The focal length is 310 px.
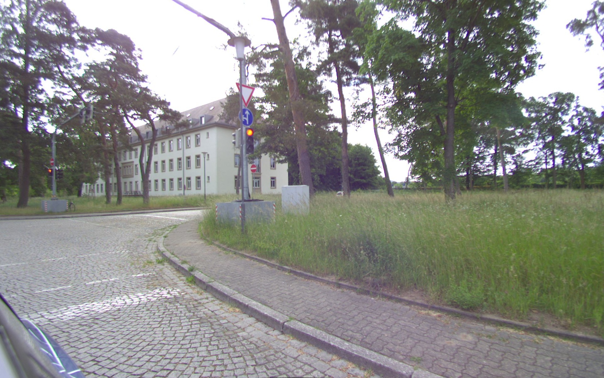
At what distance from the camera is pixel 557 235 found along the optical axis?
12.1 feet

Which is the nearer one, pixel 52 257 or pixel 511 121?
pixel 52 257

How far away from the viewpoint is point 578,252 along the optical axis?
3884 mm

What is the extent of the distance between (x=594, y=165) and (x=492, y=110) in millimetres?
84234

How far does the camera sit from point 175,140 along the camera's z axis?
57.2 metres

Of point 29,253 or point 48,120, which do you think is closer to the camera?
point 29,253

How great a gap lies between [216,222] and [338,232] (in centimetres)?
540

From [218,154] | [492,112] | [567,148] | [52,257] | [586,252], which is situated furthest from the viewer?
[567,148]

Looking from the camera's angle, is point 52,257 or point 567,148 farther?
point 567,148

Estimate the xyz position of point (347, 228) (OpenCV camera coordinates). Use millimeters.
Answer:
(976, 782, 6166)

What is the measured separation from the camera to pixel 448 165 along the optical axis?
17.6 m

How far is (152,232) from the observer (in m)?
13.0

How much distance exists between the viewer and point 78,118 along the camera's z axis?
25.3 metres

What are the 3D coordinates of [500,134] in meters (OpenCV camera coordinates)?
(25.93, -6.68, 40.08)

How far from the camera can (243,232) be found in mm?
8260

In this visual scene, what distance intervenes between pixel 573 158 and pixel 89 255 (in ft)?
330

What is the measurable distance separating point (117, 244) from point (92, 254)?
1.56m

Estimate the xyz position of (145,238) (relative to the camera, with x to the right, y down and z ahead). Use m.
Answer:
(-5.39, 1.73, 11.11)

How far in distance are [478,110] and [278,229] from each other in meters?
14.0

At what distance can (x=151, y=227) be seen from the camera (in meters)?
15.3

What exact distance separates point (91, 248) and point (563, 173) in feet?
333

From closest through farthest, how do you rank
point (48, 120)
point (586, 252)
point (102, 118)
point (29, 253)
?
point (586, 252)
point (29, 253)
point (102, 118)
point (48, 120)

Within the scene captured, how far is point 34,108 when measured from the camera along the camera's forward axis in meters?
26.6
